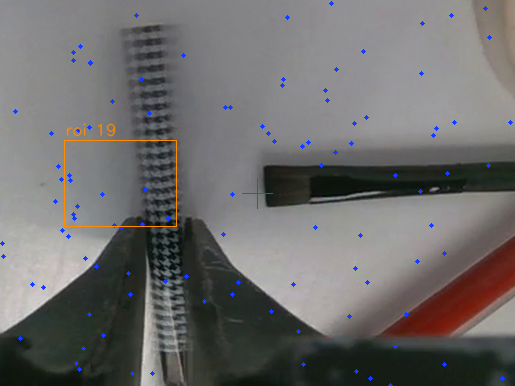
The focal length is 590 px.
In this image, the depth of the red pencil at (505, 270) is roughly 0.16 meters.
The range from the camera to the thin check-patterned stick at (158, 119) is 0.14 meters.
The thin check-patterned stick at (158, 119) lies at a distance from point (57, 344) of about 0.07 meters.
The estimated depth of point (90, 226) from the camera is 0.15 meters.
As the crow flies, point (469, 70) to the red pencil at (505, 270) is 0.05 meters.
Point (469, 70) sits 0.15 meters from the camera.
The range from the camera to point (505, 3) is 0.13 meters.
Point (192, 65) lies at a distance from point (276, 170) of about 0.03 meters.
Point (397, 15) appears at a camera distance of 0.14 meters.
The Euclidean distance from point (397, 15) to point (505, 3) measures 0.02 meters.
